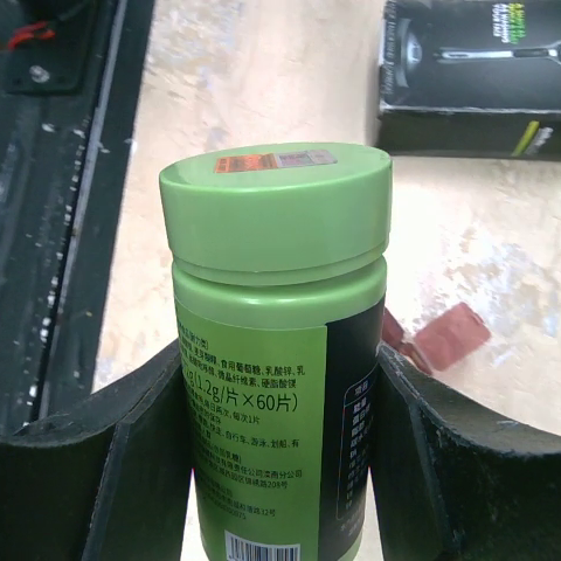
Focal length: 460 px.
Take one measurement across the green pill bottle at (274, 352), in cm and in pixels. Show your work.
Physical size ≈ 4.3 cm
Edge pixels: (181, 352), (375, 352)
Size in the image = 375 - 181 = 194 px
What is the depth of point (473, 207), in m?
0.331
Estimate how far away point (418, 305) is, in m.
0.313
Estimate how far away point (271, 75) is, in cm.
38.5
